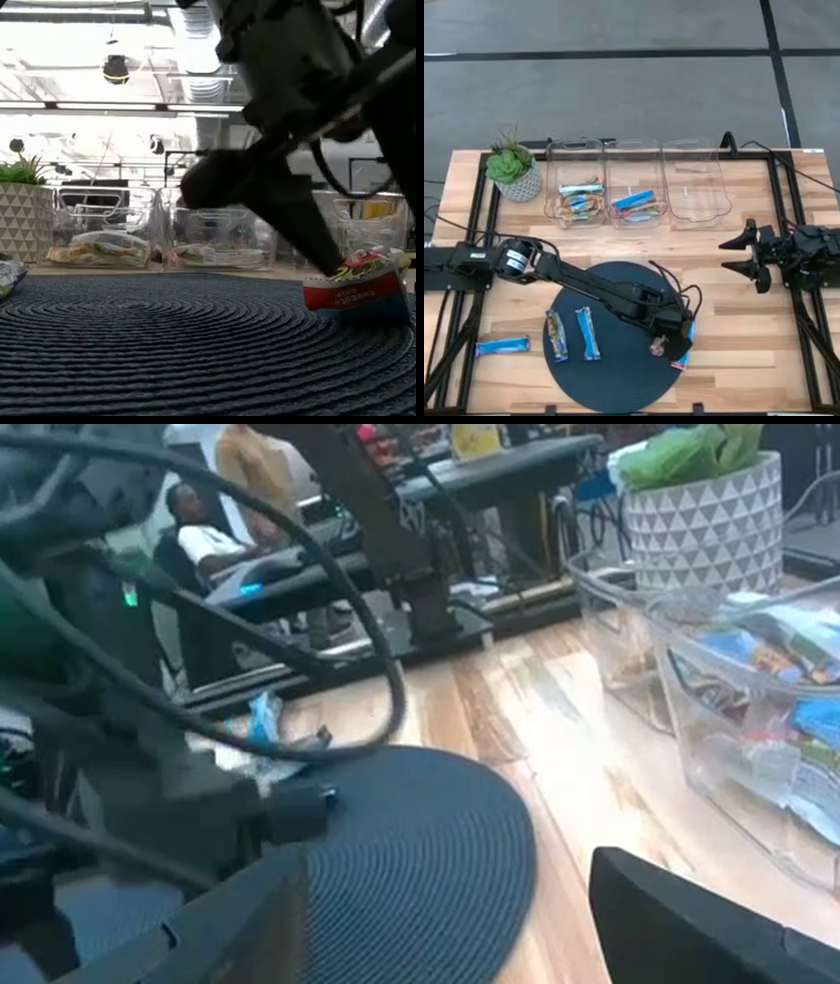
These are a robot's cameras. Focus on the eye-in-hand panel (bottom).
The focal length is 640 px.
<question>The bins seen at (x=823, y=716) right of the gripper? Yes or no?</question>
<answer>yes</answer>
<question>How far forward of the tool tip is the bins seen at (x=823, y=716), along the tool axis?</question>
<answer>about 0.230 metres</answer>
